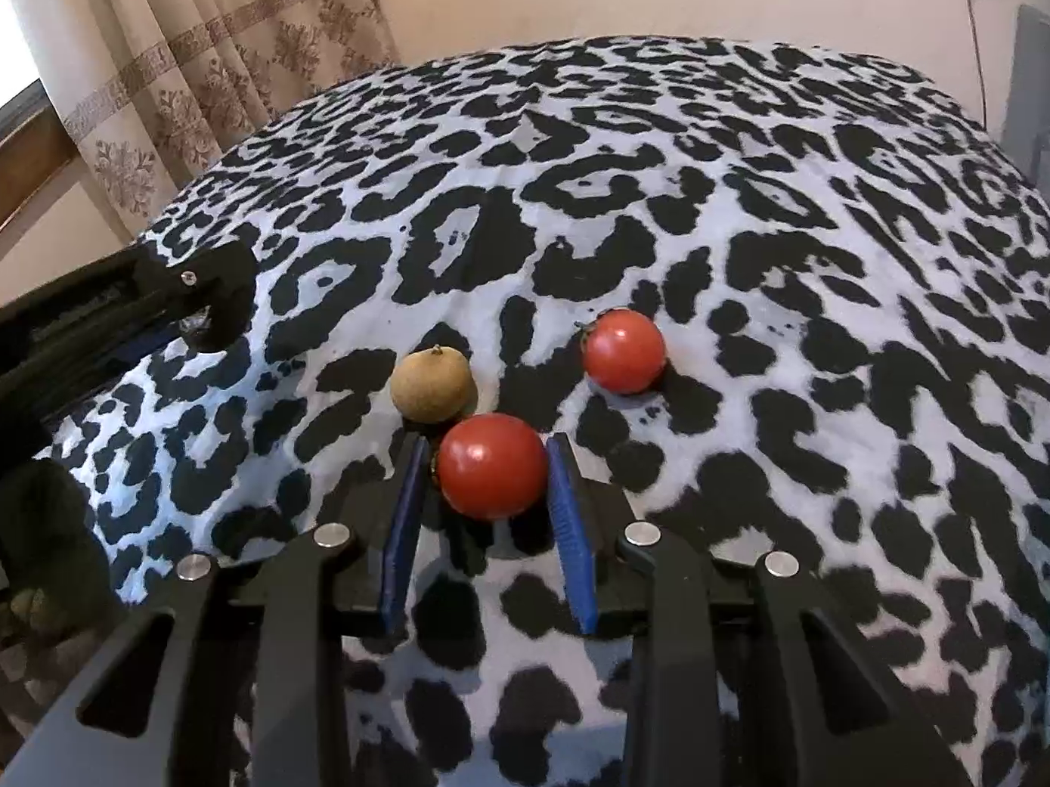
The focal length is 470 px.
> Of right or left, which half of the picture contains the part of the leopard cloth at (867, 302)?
right
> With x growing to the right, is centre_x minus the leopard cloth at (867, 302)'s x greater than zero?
no
